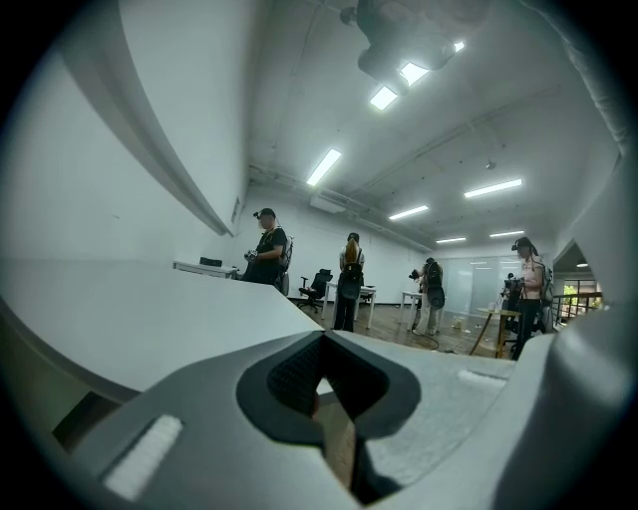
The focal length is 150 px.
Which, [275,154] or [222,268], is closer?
[222,268]

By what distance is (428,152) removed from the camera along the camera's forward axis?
216.7 centimetres

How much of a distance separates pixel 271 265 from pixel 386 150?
9.380ft

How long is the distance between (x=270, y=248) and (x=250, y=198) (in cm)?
273.3

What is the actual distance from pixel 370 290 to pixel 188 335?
2576 millimetres

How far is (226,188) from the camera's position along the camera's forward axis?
1922mm

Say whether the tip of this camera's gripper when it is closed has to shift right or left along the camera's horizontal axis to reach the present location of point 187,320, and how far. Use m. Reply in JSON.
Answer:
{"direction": "left", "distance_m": 0.322}

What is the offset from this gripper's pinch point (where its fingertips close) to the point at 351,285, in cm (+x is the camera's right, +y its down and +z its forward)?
(39.7, 31.6, 177.5)

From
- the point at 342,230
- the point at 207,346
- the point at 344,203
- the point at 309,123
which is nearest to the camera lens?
the point at 207,346

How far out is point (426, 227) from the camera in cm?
538.2

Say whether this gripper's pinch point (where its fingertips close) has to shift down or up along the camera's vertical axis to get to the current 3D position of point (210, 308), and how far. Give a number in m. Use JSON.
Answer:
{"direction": "down", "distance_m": 0.106}

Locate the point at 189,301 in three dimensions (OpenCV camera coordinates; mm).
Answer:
(-414, 143, 382)

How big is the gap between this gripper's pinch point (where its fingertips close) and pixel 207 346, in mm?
269

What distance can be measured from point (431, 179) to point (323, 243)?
3246 millimetres

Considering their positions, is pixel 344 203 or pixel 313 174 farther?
pixel 344 203

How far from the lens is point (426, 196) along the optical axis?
3.549 m

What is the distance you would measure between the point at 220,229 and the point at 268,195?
5.721ft

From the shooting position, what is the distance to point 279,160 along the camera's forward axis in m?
2.977

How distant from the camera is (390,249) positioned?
540.1 cm

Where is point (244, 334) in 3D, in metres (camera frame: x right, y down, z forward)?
(-0.175, 0.181, 0.307)

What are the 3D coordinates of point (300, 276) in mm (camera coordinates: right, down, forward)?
(-515, 530, 3978)

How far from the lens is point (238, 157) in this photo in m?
2.031

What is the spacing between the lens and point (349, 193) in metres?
4.115

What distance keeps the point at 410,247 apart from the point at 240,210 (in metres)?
6.403

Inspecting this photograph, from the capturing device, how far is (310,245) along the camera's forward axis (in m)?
4.153

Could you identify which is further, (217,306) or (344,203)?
(344,203)

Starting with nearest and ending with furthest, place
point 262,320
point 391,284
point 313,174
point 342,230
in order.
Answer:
point 262,320 < point 313,174 < point 342,230 < point 391,284
